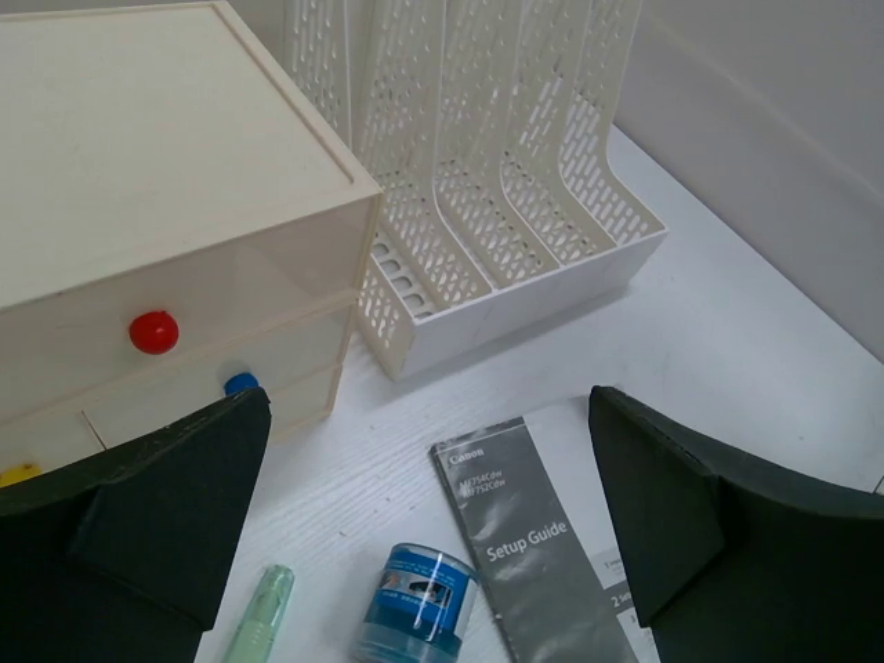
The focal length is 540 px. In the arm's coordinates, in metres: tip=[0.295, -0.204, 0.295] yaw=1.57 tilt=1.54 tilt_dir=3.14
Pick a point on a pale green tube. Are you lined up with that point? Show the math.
Pale green tube: pixel (256, 634)
Going straight down, the gripper lands at: (332, 604)
Offset right in the picture ≈ -0.046 m
Offset up in the picture ≈ -0.022 m
Picture right, in the arm's axes = (cos(yaw), sin(yaw)) = (cos(1.57), sin(1.57)) = (0.001, 1.000)
Picture up, in the arm's axes = (-sin(yaw), cos(yaw)) = (-1.000, 0.001)
Move = offset right × picture right + offset up × picture up = -0.046 × (0.001, 1.000) + (-0.022) × (-1.000, 0.001) = (0.022, -0.046) m
Goal = tip + move = (0.295, -0.204) + (0.022, -0.046) = (0.317, -0.250) m
Distance to move = √(0.022² + (-0.046)²) = 0.051 m
Lined up (within 0.02 m)? 0.051 ≥ 0.02, so no
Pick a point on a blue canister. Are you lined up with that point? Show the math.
Blue canister: pixel (424, 597)
Going straight down, the gripper lands at: (332, 604)
Offset right in the picture ≈ 0.051 m
Offset up in the picture ≈ -0.005 m
Picture right, in the arm's axes = (cos(yaw), sin(yaw)) = (cos(1.57), sin(1.57)) = (0.001, 1.000)
Picture up, in the arm's axes = (-sin(yaw), cos(yaw)) = (-1.000, 0.001)
Move = offset right × picture right + offset up × picture up = 0.051 × (0.001, 1.000) + (-0.005) × (-1.000, 0.001) = (0.005, 0.051) m
Goal = tip + move = (0.295, -0.204) + (0.005, 0.051) = (0.300, -0.153) m
Distance to move = √(0.005² + 0.051²) = 0.051 m
Lined up (within 0.02 m)? 0.051 ≥ 0.02, so no
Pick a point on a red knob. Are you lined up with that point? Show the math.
Red knob: pixel (152, 330)
Going straight down, the gripper lands at: (332, 604)
Offset right in the picture ≈ -0.102 m
Offset up in the picture ≈ 0.063 m
Picture right, in the arm's axes = (cos(yaw), sin(yaw)) = (cos(1.57), sin(1.57)) = (0.001, 1.000)
Picture up, in the arm's axes = (-sin(yaw), cos(yaw)) = (-1.000, 0.001)
Move = offset right × picture right + offset up × picture up = -0.102 × (0.001, 1.000) + 0.063 × (-1.000, 0.001) = (-0.063, -0.102) m
Goal = tip + move = (0.295, -0.204) + (-0.063, -0.102) = (0.232, -0.306) m
Distance to move = √((-0.063)² + (-0.102)²) = 0.120 m
Lined up (within 0.02 m)? 0.120 ≥ 0.02, so no
